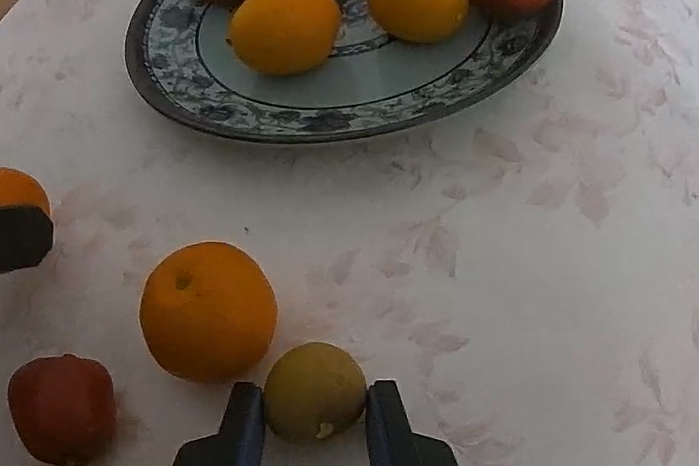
[request] How far apart are the yellowish fruit seen at <314, 384> and the blue-patterned plate seen at <380, 83> in real space, point to point?
[reply] approx. 108 mm
[request] the orange fruit seen at <206, 308>, width
[reply] approx. 34 mm
[request] Quick check: width of the yellowish fruit seen at <314, 384>?
[reply] approx. 24 mm
[request] What depth would a depth sensor at the camera report for the orange fruit seen at <206, 308>?
[reply] approx. 117 mm
